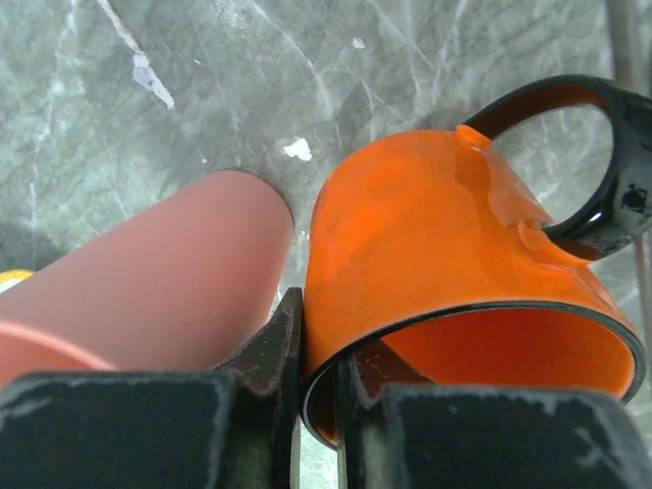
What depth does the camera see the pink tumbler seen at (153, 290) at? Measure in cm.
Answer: The pink tumbler seen at (153, 290) lies at roughly 11.4 centimetres from the camera.
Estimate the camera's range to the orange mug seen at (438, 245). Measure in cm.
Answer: From where the picture was taken, the orange mug seen at (438, 245) is about 9.0 centimetres away.
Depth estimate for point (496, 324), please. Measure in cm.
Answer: The distance from the camera to point (496, 324) is 13.4 centimetres.
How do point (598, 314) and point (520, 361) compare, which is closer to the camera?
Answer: Of point (598, 314) and point (520, 361), the one in front from the camera's view is point (598, 314).
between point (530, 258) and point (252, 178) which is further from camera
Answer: Of point (530, 258) and point (252, 178), the more remote from the camera is point (252, 178).
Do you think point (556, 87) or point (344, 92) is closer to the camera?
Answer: When point (556, 87) and point (344, 92) are compared by distance to the camera, the closer is point (556, 87).
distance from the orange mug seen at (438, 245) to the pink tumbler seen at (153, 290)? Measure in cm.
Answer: The actual distance between the orange mug seen at (438, 245) and the pink tumbler seen at (153, 290) is close to 8.0 centimetres.
